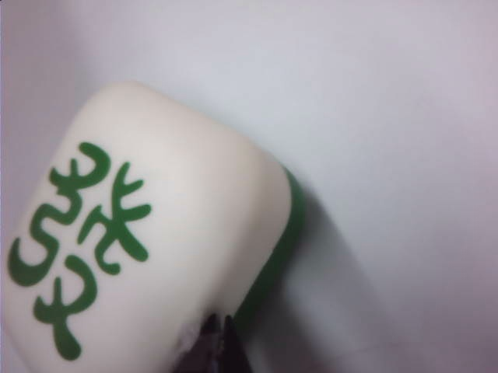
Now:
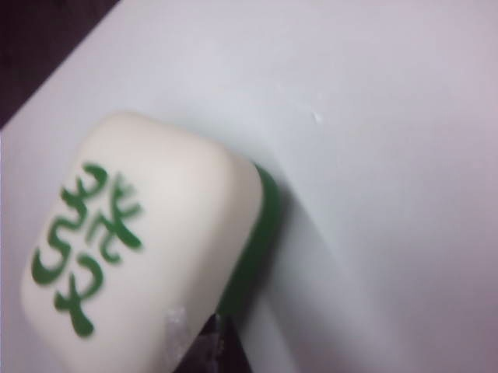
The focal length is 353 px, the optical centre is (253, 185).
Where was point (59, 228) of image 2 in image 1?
moved
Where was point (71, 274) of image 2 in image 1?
moved
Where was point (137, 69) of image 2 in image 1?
out of view
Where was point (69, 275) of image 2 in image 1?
moved
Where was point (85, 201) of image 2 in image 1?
moved
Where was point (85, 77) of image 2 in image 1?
out of view
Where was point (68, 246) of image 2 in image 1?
moved
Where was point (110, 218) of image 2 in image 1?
moved
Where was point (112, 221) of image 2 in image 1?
moved
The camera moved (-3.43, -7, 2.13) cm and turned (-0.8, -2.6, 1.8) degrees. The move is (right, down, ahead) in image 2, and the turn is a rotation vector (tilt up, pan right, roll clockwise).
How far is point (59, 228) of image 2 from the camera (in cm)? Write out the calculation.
In image 1: it moved, so can't triangulate
Estimated depth ≈ 13.8 cm
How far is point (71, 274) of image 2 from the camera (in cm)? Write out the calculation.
In image 1: it moved, so can't triangulate
Estimated depth ≈ 13.0 cm
